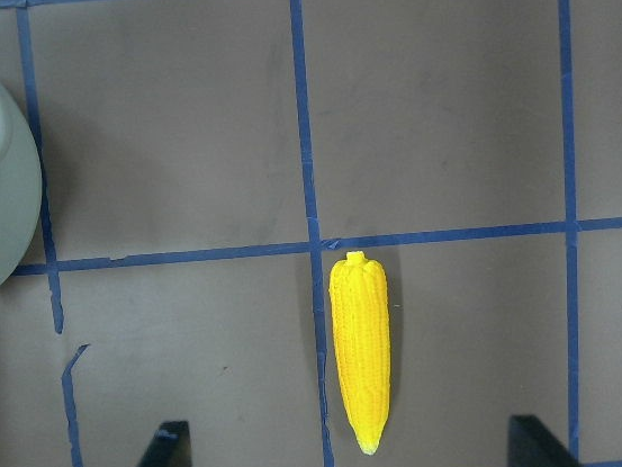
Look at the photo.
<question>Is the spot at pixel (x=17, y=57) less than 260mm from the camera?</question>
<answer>no</answer>
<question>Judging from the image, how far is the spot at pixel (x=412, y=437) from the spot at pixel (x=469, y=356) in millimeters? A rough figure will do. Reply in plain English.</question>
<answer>The distance is about 97mm.</answer>
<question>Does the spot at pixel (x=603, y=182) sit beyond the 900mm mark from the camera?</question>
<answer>no</answer>
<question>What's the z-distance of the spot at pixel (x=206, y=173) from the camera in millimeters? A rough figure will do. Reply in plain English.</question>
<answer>Close to 478mm.</answer>
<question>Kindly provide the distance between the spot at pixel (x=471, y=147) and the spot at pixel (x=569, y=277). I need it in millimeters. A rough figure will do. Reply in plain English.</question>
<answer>153mm or so.</answer>
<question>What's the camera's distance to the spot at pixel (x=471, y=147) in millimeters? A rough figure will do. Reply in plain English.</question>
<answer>I'd say 477mm.</answer>
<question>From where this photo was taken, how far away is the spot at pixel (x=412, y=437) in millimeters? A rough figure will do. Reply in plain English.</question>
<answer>I'd say 506mm.</answer>
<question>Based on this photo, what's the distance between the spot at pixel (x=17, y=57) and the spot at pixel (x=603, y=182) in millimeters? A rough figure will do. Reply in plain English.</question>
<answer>Estimated: 541mm.</answer>
